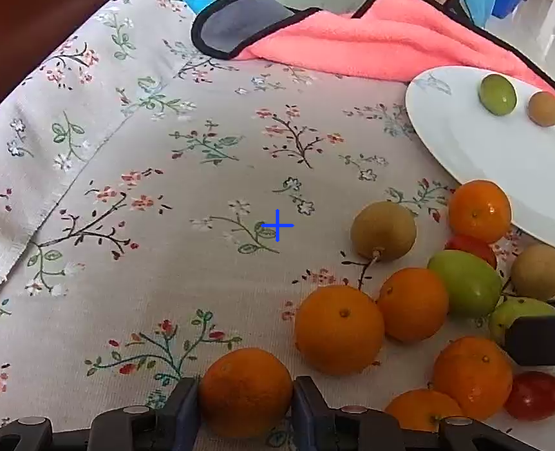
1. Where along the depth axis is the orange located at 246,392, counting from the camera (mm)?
133
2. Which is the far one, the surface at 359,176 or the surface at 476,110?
surface at 476,110
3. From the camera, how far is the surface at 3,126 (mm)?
205
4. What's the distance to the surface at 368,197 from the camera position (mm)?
247
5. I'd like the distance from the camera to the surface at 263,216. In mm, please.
227
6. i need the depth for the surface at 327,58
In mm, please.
339
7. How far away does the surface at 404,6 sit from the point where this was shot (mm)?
364
